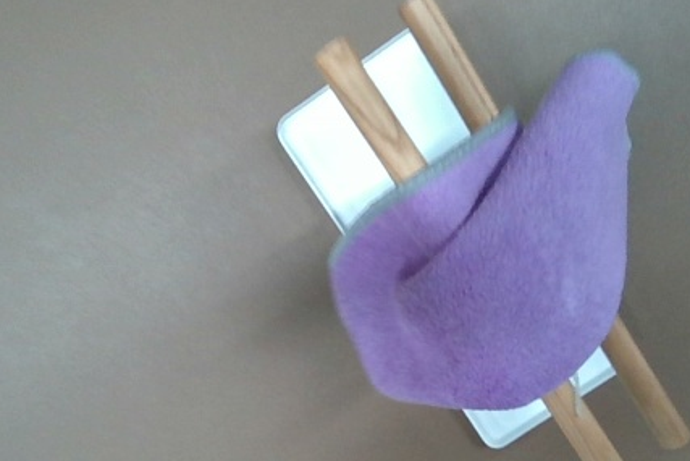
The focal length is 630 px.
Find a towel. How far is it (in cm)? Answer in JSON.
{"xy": [480, 275], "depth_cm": 23.8}
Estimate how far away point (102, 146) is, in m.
0.35
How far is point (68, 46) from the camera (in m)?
0.34
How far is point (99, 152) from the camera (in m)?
0.35
